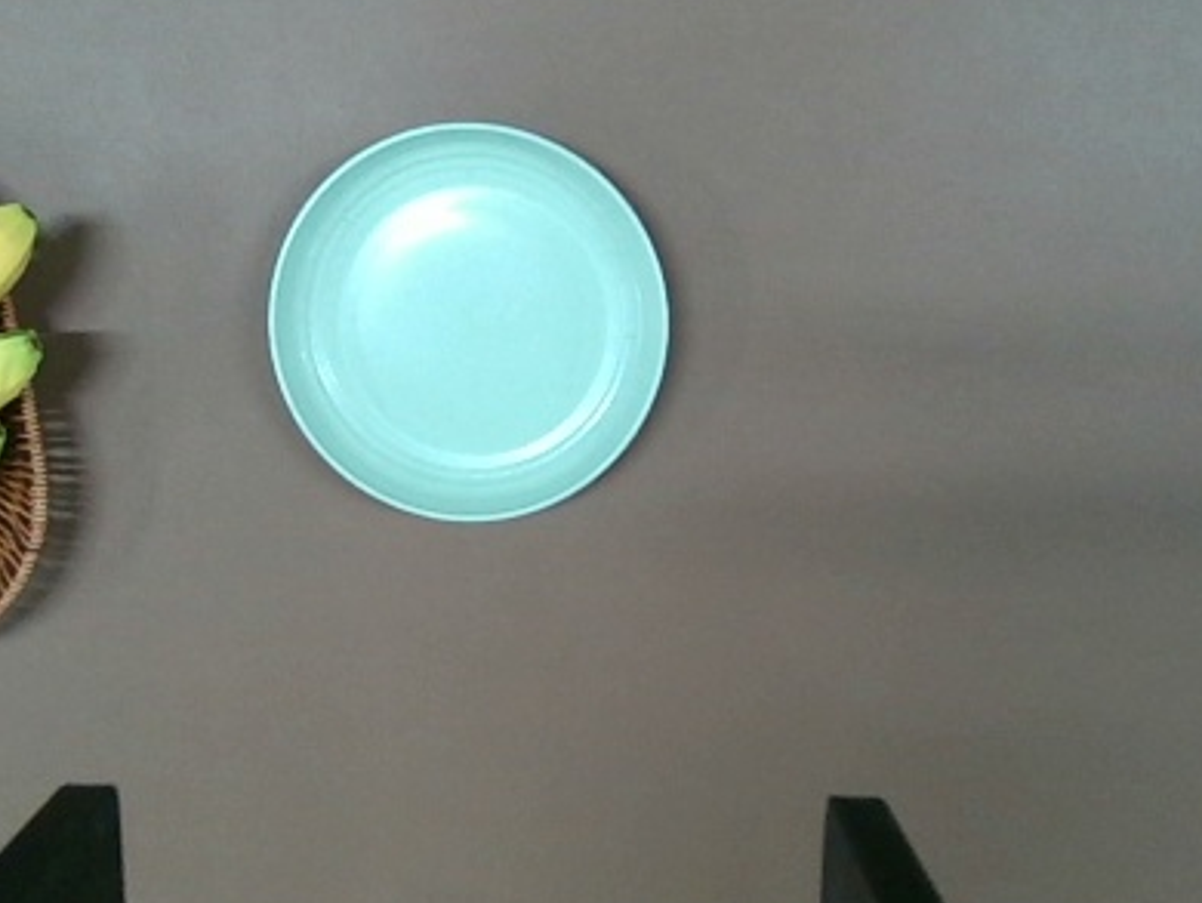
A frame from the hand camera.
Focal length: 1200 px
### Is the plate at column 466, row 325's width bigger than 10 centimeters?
Yes.

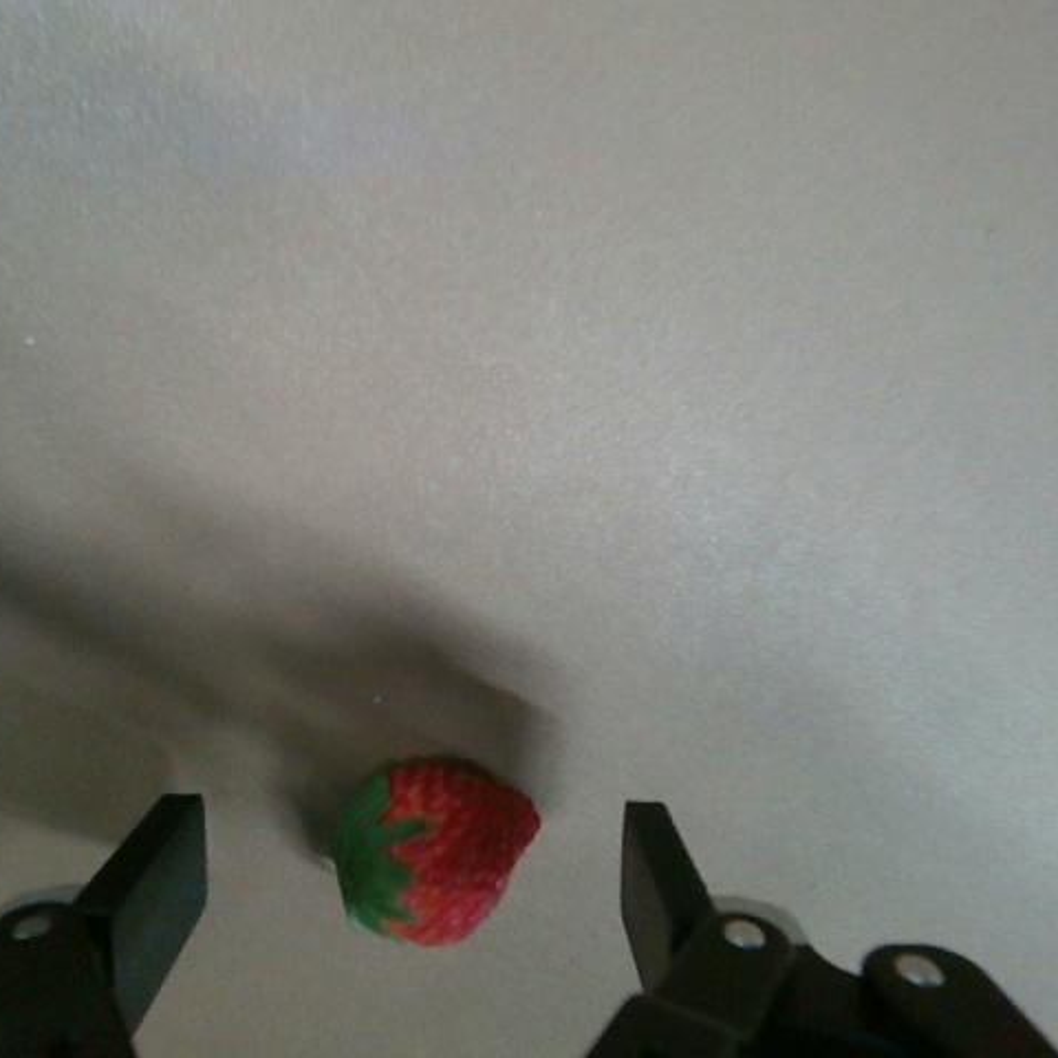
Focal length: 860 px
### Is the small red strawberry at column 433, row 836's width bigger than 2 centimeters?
Yes.

